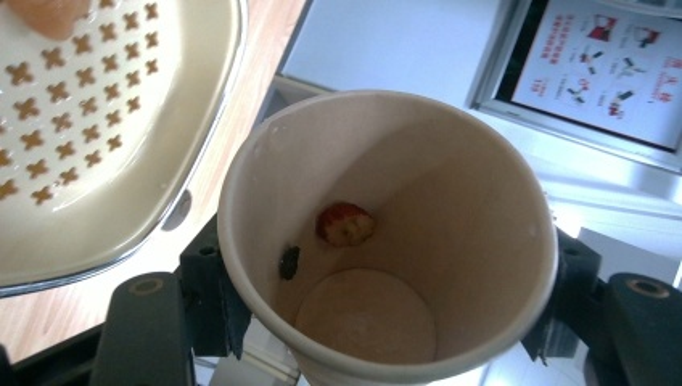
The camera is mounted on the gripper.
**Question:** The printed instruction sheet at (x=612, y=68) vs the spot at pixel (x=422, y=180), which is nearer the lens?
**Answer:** spot at pixel (x=422, y=180)

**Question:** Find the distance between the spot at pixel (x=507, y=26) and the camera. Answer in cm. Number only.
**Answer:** 138.6

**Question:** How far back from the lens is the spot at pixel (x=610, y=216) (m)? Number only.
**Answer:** 1.557

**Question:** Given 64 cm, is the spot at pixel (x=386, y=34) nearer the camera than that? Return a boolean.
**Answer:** false

